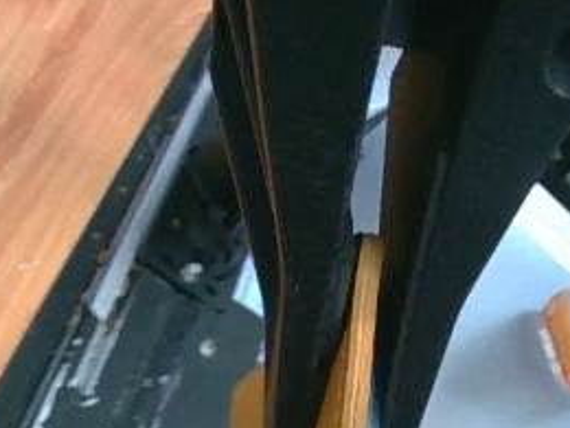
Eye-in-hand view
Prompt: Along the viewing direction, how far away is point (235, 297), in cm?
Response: 63.6 centimetres

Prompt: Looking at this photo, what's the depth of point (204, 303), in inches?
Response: 24.1 inches

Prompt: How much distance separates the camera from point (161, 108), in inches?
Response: 27.2 inches

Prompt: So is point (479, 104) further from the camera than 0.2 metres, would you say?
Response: No

